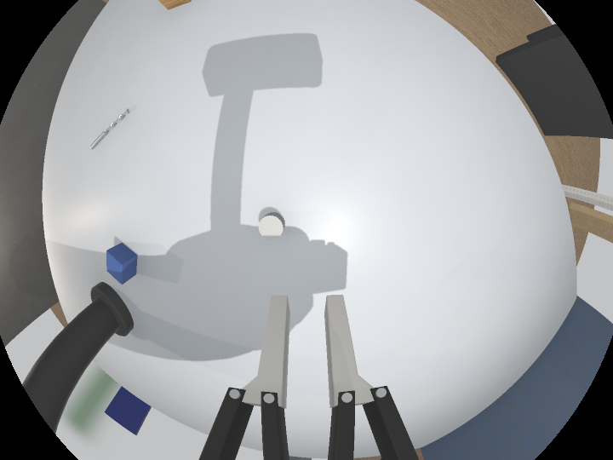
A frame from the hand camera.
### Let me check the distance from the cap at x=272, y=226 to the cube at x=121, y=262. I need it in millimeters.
The distance separating the cap at x=272, y=226 and the cube at x=121, y=262 is roughly 166 mm.

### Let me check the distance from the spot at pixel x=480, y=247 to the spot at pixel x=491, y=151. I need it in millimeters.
The distance separating the spot at pixel x=480, y=247 and the spot at pixel x=491, y=151 is roughly 101 mm.

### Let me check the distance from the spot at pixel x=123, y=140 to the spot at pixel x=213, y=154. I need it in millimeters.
The distance separating the spot at pixel x=123, y=140 and the spot at pixel x=213, y=154 is roughly 119 mm.

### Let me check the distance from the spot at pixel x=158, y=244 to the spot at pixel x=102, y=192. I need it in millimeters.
The distance separating the spot at pixel x=158, y=244 and the spot at pixel x=102, y=192 is roughly 110 mm.

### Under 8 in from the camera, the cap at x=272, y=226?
Yes.

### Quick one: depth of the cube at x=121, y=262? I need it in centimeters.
Relative to the camera, the cube at x=121, y=262 sits at a depth of 14.0 cm.

